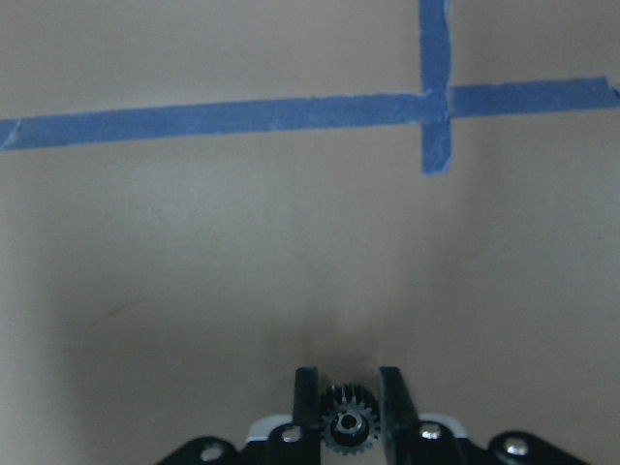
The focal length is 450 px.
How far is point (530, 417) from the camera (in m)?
0.162
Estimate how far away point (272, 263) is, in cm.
15.4
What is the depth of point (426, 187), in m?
0.149
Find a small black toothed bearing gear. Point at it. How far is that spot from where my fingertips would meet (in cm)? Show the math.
Where the fingertips would meet: at (347, 395), depth ~ 16.0 cm
Small black toothed bearing gear: at (350, 411), depth ~ 14.4 cm
Ahead = object depth - fingertip depth = 14.4 - 16.0 = -1.6 cm
Right of the fingertips ~ 0.0 cm
Down from the fingertips ~ -0.1 cm
Distance = sqrt(ahead**2 + right**2 + down**2) = sqrt((-1.6)**2 + 0.0**2 + (-0.1)**2) = 1.6 cm
